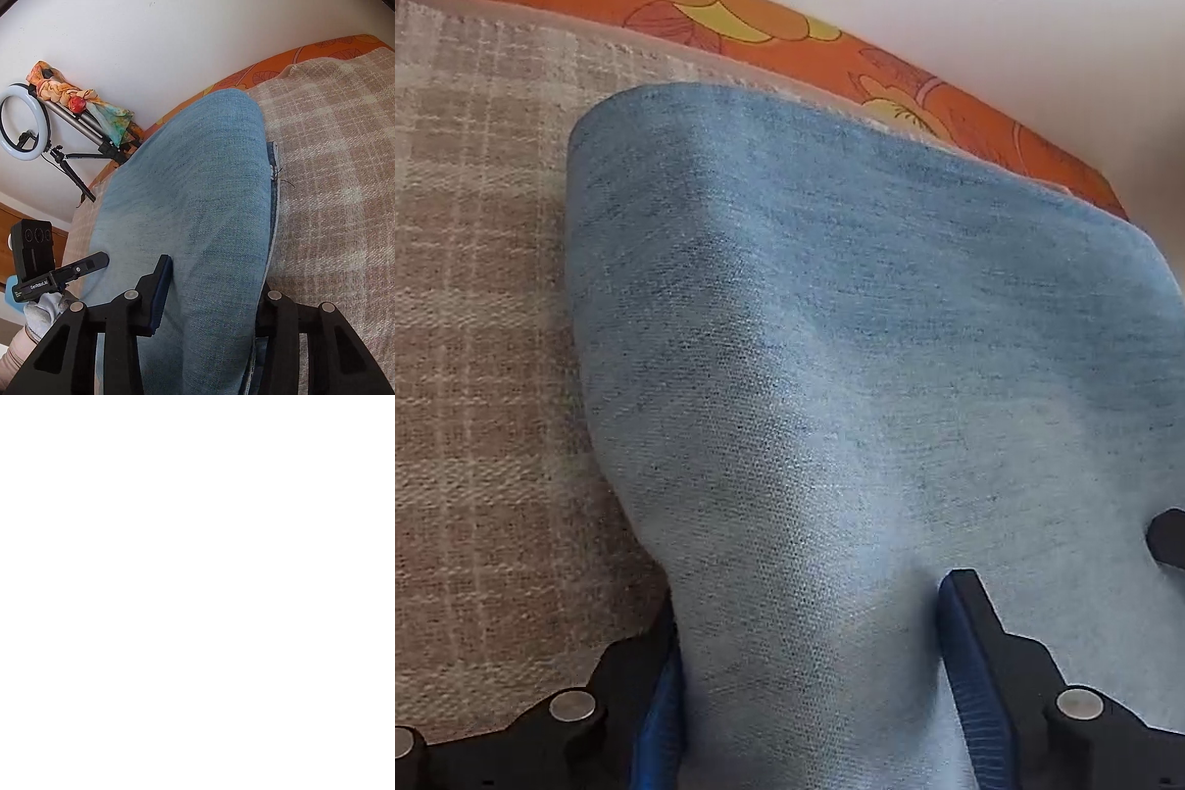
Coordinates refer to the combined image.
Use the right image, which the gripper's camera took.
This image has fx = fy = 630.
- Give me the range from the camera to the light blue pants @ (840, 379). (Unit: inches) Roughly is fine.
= 5
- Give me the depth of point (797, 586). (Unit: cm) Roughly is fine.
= 9
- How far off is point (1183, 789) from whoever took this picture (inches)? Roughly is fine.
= 2
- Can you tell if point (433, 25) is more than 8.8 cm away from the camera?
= yes
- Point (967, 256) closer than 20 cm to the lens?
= yes
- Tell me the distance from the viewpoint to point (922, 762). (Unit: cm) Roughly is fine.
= 9
